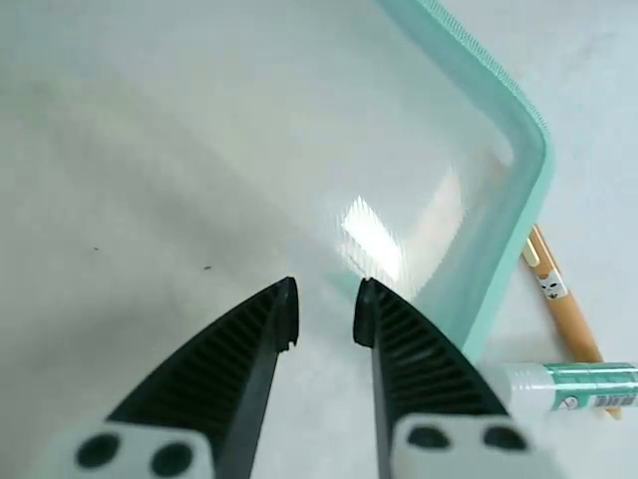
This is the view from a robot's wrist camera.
**Question:** Would you say point <35, 217> lies more than 10 in from where the camera is?
**Answer:** no

**Question:** How far into the scene is point <7, 287>, counting from the camera?
**Answer:** That's 6.1 in.

**Question:** the depth at point <511, 113>?
**Answer:** It's about 10.5 in away.

**Question:** Is it point <177, 446> or point <544, 295> that's farther from the camera?
**Answer:** I'd go with point <544, 295>.

**Question:** Check: point <330, 47> nearer than 4.6 in to camera?
**Answer:** no

**Question:** How far is point <562, 414> from me, looking through this camera?
**Answer:** About 9.3 in.

**Question:** How far do you reckon point <177, 446> is from point <511, 113>?
**Answer:** Somewhere around 10.1 in.

